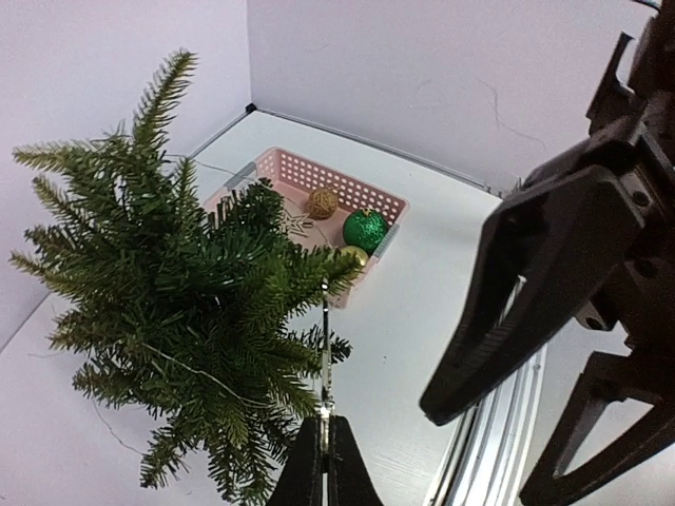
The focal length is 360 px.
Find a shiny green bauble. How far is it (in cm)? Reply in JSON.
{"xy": [366, 231], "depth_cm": 57.2}
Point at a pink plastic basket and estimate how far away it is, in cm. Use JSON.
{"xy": [317, 174], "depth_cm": 66.6}
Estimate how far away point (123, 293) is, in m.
0.179
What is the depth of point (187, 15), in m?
0.595
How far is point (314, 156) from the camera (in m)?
0.803
